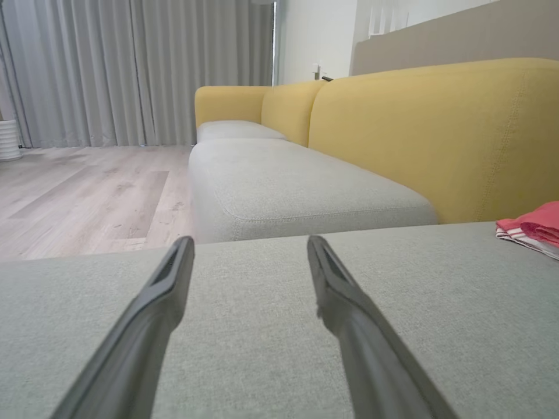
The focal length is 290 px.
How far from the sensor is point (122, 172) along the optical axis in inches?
82.54

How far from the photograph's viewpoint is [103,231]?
116.3 centimetres

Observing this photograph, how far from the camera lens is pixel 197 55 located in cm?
311.7

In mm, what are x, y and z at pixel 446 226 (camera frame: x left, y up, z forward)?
(-288, -29, 519)

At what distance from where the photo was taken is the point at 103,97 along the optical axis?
117.30 inches

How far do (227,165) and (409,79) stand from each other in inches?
24.40

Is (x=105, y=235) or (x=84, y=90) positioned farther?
(x=84, y=90)

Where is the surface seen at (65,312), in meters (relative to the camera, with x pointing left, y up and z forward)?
(0.197, -0.096, 0.235)

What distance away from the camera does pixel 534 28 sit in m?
0.834

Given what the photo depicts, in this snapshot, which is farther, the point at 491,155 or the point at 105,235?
the point at 105,235

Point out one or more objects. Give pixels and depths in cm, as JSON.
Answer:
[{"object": "yellow backrest", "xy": [459, 127], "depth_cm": 72.7}]

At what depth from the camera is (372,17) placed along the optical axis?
1660 millimetres

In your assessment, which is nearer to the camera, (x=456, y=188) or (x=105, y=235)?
(x=456, y=188)

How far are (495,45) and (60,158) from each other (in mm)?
3137

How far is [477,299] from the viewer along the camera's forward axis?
28.8 cm

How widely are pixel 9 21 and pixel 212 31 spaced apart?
2036 millimetres

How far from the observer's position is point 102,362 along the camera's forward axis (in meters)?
0.053

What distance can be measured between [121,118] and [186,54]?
3.352 feet
